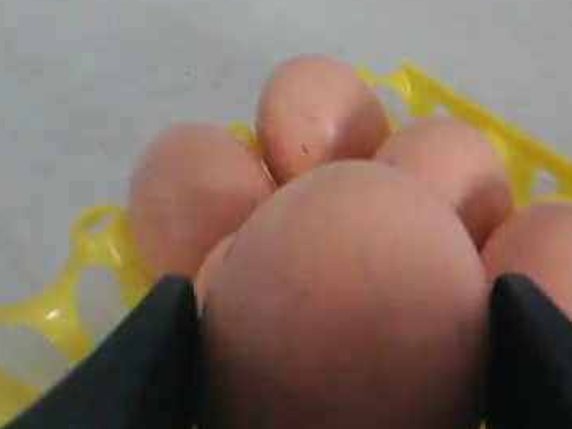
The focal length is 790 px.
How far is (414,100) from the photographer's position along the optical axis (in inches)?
11.98

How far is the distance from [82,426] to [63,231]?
9.51 inches

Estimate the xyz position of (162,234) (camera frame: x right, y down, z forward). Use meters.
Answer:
(-0.035, 0.005, 0.228)

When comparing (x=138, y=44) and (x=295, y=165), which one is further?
(x=138, y=44)

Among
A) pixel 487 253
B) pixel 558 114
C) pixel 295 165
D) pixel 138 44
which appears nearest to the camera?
pixel 487 253

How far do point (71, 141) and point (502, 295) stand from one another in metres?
0.274

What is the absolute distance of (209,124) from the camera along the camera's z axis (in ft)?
0.799

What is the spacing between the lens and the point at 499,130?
11.26 inches

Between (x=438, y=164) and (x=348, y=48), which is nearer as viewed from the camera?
(x=438, y=164)

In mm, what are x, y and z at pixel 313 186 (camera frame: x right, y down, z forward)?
(4, -4, 110)

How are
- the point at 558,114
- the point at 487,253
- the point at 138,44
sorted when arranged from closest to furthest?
the point at 487,253, the point at 558,114, the point at 138,44

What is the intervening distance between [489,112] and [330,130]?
0.078 m

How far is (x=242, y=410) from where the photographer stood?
0.330ft

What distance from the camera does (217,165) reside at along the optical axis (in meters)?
0.231

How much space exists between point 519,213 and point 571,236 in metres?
0.016

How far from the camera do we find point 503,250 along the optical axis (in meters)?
0.183

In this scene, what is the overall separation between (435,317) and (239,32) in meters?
0.306

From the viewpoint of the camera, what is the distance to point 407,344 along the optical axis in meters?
0.097

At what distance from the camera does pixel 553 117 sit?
30.3cm

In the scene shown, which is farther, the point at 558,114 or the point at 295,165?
the point at 558,114

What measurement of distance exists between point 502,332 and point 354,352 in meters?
0.024

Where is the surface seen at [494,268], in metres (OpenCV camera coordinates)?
(0.048, 0.012, 0.182)

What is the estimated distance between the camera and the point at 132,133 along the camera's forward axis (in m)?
0.347
